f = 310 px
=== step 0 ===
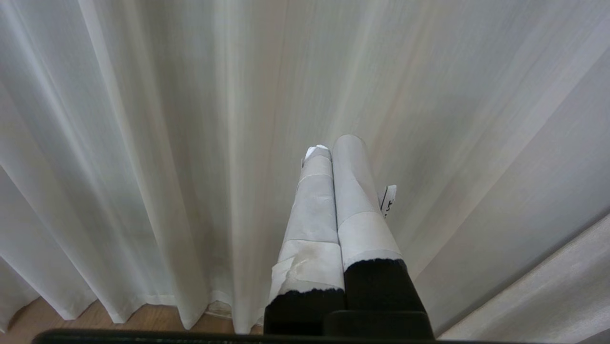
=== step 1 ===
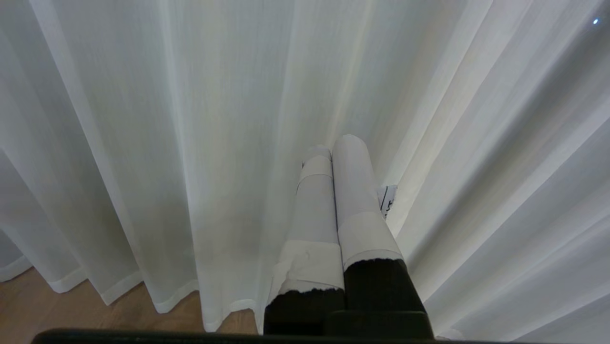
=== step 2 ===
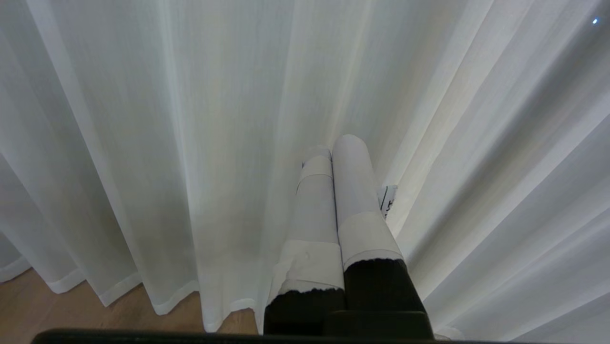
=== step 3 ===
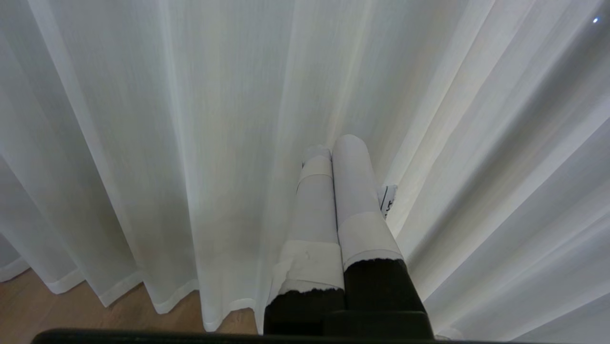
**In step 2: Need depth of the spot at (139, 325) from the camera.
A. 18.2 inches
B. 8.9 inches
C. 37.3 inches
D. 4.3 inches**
C. 37.3 inches

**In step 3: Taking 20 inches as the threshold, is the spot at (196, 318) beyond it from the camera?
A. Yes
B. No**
A. Yes

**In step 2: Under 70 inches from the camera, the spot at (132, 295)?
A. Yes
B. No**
A. Yes

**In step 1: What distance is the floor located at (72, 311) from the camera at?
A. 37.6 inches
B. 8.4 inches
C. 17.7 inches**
A. 37.6 inches

